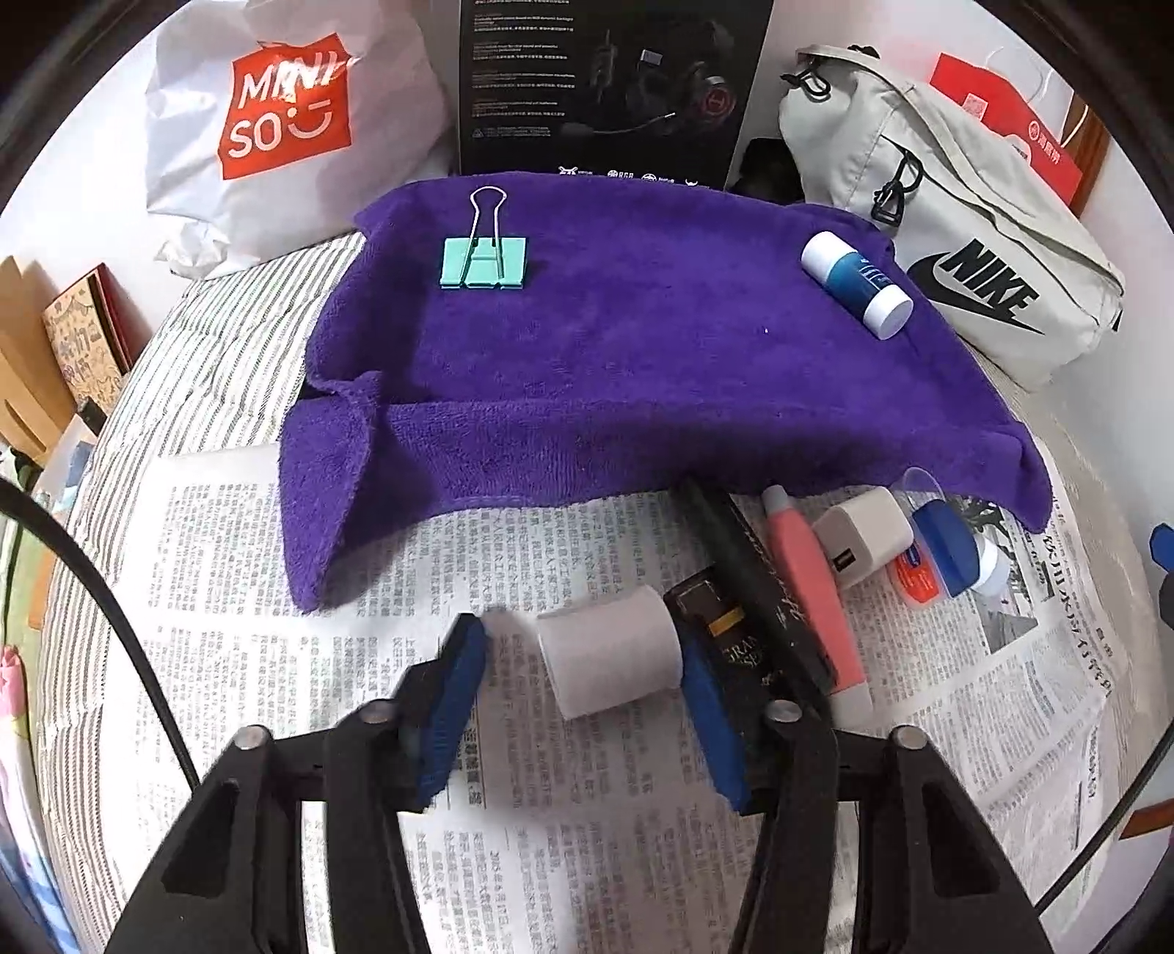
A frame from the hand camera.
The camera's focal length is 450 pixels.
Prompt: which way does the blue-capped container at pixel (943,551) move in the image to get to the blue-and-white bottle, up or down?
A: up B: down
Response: A

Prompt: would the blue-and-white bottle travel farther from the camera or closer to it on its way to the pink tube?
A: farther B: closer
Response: B

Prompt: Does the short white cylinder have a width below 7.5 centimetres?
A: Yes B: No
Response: A

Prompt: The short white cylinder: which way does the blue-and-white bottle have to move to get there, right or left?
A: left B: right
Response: A

